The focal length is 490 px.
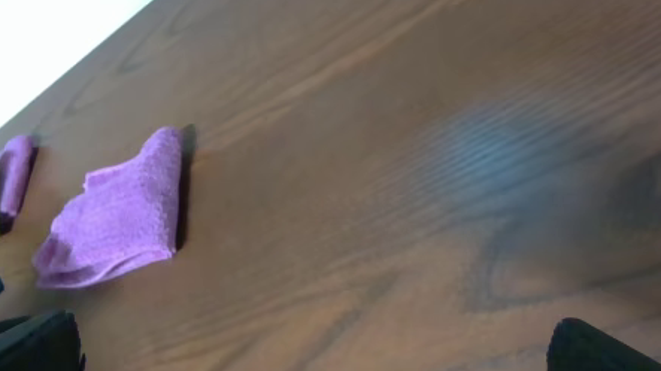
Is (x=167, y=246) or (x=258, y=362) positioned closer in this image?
(x=258, y=362)

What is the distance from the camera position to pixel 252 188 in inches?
15.99

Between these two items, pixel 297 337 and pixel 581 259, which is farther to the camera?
pixel 297 337

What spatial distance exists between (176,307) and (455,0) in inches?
13.05

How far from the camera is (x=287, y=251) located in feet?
1.18

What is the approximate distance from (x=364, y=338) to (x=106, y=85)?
51.8cm

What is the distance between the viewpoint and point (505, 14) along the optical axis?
0.35 m

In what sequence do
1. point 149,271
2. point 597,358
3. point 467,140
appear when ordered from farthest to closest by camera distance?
point 149,271
point 467,140
point 597,358

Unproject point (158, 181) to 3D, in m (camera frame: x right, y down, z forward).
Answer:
(-0.155, -0.004, 0.431)

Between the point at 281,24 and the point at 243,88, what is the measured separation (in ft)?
0.25

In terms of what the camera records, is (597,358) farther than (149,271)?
No

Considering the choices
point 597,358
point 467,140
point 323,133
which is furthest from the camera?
point 323,133

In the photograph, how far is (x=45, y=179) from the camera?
2.029 ft

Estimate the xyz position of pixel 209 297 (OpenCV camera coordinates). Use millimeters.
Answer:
(-96, 89, 382)

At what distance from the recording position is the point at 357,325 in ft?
1.00

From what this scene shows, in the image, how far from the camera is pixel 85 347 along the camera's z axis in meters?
0.44

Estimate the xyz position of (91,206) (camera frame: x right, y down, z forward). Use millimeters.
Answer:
(-227, 20, 450)

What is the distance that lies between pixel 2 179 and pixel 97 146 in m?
0.17

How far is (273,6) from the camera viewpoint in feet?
1.65

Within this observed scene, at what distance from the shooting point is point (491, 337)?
264mm

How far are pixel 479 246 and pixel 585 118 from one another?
3.81 inches

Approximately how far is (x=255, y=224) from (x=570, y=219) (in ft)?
0.74

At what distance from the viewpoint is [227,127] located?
0.46 metres
